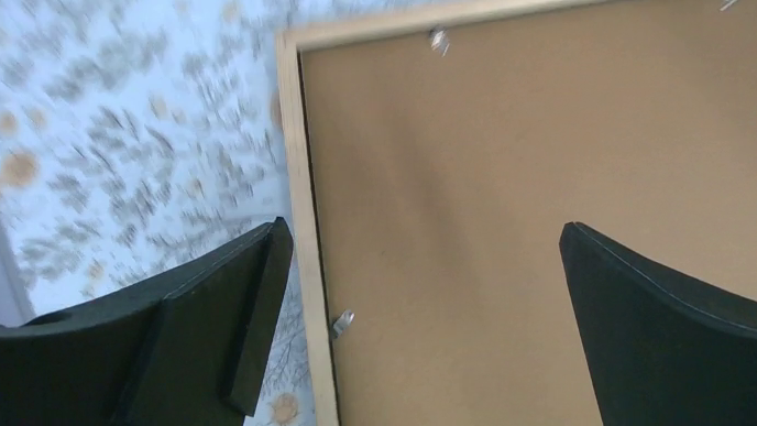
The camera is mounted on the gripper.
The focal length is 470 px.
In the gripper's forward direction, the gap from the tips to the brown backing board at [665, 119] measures 14.3 centimetres.
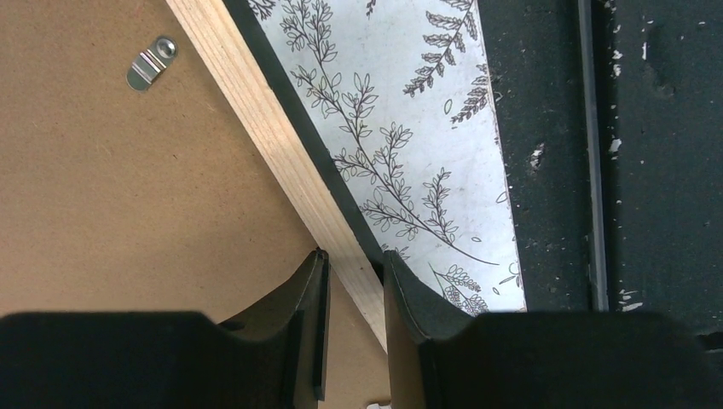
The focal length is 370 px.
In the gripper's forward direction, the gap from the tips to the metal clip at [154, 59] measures 3.6 centimetres.
